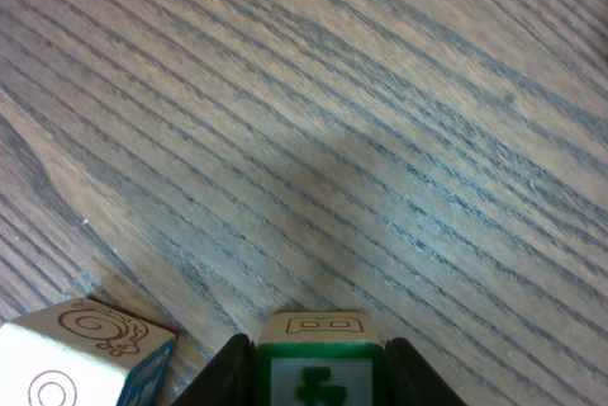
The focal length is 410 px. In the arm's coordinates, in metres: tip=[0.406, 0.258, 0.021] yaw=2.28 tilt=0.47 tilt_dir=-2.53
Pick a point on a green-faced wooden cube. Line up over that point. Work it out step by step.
Green-faced wooden cube: at (318, 348)
Where the gripper would land: (329, 358)
Offset right in the image ≈ -0.003 m
Offset up in the image ≈ 0.005 m
Image right, in the arm's axes = (cos(yaw), sin(yaw)) = (cos(2.28), sin(2.28)) = (-0.651, 0.759)
Image up, in the arm's axes = (-sin(yaw), cos(yaw)) = (-0.759, -0.651)
Move = offset right * image right + offset up * image up = -0.003 * (-0.651, 0.759) + 0.005 * (-0.759, -0.651) = (-0.002, -0.006) m
New position = tip + move = (0.406, 0.258) + (-0.002, -0.006) = (0.404, 0.252) m
Length of the move = sqrt((-0.002)^2 + (-0.006)^2) = 0.006 m
Lined up before moving (within 0.02 m)? 0.006 < 0.02, so yes
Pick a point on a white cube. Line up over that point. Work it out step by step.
White cube: at (76, 362)
Where the gripper would land: (329, 358)
Offset right in the image ≈ -0.057 m
Offset up in the image ≈ 0.000 m
Image right, in the arm's axes = (cos(yaw), sin(yaw)) = (cos(2.28), sin(2.28)) = (-0.651, 0.759)
Image up, in the arm's axes = (-sin(yaw), cos(yaw)) = (-0.759, -0.651)
Move = offset right * image right + offset up * image up = -0.057 * (-0.651, 0.759) + 0.000 * (-0.759, -0.651) = (0.037, -0.043) m
New position = tip + move = (0.406, 0.258) + (0.037, -0.043) = (0.443, 0.215) m
Length of the move = sqrt(0.037^2 + (-0.043)^2) = 0.057 m
Lined up before moving (within 0.02 m)? 0.057 >= 0.02, so no
